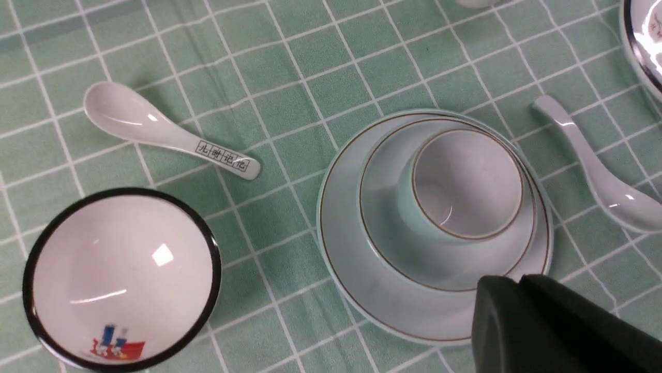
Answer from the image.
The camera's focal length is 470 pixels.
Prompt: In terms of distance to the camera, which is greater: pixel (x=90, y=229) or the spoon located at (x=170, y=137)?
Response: The spoon located at (x=170, y=137).

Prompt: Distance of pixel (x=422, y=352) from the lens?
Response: 34.2 cm.

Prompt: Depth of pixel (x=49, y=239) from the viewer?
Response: 27.8 cm.

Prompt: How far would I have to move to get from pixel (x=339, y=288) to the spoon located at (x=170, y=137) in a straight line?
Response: 16.7 cm.

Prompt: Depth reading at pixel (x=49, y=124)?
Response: 34.6 cm.

